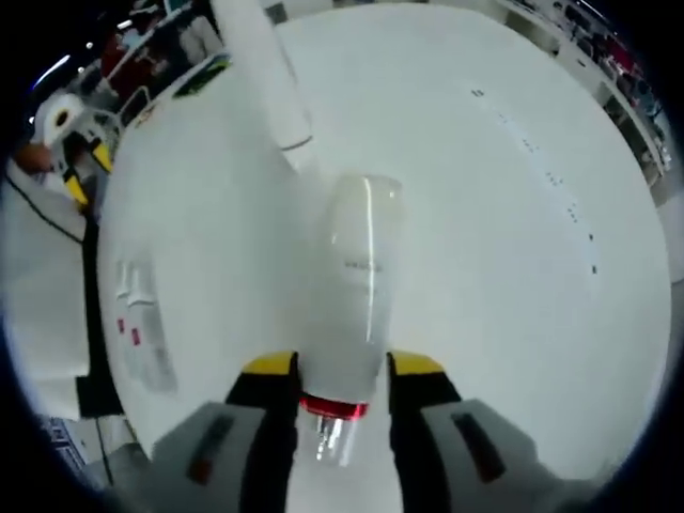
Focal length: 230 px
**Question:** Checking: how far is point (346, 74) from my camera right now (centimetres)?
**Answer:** 19.3 centimetres

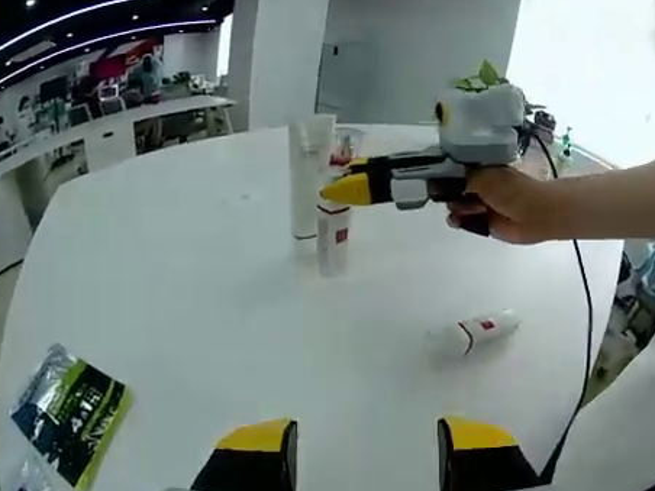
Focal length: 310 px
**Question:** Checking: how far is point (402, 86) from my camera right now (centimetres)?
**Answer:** 267.5 centimetres

